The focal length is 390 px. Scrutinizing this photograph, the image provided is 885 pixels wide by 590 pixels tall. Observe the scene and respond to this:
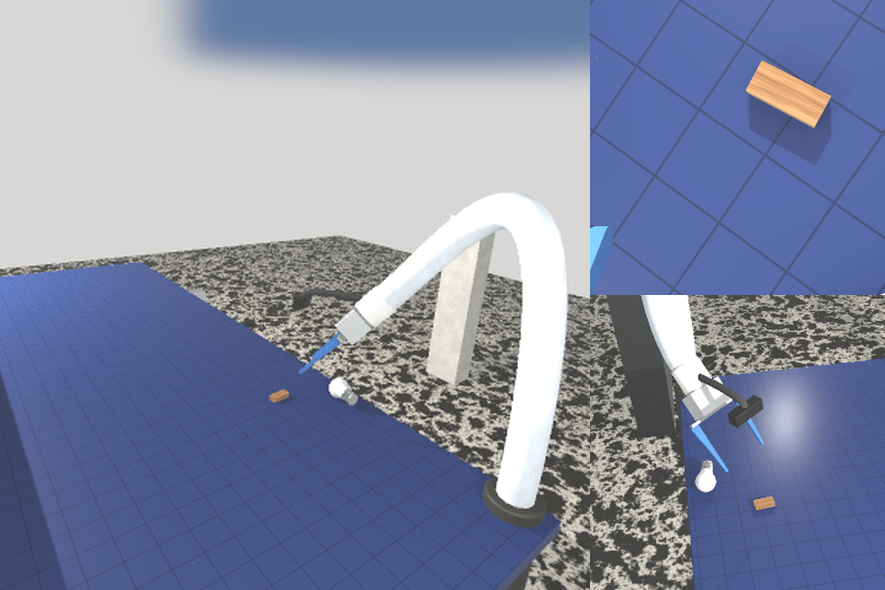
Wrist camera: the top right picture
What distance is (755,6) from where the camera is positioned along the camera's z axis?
21.7 cm

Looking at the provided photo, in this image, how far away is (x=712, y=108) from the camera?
21.9 centimetres

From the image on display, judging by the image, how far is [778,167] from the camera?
212 millimetres

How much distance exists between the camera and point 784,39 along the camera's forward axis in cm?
21.4

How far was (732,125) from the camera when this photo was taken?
217 millimetres

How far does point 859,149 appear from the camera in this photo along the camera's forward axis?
204mm

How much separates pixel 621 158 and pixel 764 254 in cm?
9.8

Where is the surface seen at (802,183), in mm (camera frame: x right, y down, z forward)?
(36, 20, 209)

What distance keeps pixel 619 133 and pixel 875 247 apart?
15.7cm

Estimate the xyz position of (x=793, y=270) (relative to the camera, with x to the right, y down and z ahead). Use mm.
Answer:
(30, 67, 208)

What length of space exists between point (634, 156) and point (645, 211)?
3.2 cm

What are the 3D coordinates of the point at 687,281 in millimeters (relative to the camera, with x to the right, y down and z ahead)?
(-28, 75, 219)

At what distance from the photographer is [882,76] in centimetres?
20.4

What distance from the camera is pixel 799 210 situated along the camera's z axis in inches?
8.22

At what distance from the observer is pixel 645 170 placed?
225mm
